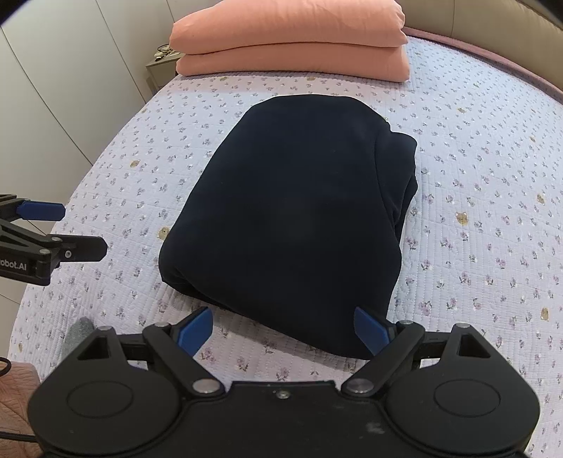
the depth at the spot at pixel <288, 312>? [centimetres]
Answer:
about 20.9 cm
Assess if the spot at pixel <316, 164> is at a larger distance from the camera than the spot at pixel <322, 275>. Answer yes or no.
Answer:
yes
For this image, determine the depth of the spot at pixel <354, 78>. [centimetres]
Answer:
about 46.2 cm
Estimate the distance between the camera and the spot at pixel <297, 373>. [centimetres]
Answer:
about 22.8 cm
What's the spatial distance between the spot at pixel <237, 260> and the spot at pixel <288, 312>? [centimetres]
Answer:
about 6.2 cm
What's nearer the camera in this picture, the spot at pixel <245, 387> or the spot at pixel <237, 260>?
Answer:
the spot at pixel <245, 387>
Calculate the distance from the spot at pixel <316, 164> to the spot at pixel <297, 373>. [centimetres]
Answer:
about 20.9 cm
